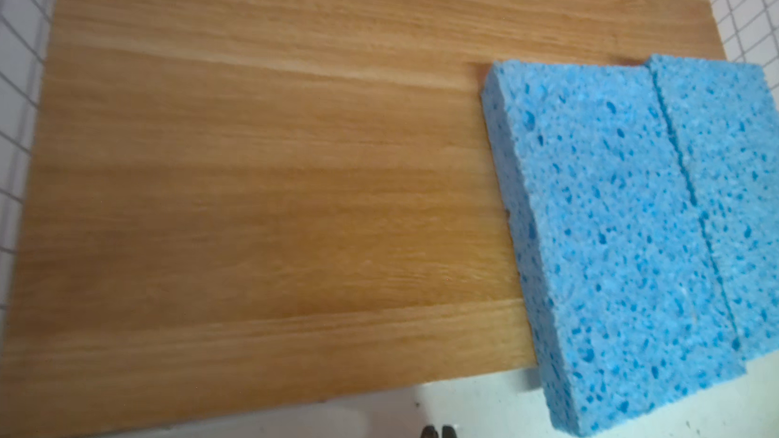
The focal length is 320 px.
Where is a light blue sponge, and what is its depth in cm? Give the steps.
Position in the image: (636, 341)
Opposite edges: (572, 65), (651, 409)
Span in pixels = √((651 - 572)² + (409 - 65)²) = 353 px
Actual span ≈ 11.7 cm
Depth = focal length × actual span / span in pixels = 320 × 11.7 / 353 = 10.6 cm
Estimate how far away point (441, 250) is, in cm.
10.5
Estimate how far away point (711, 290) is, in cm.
11.7
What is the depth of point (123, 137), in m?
0.09
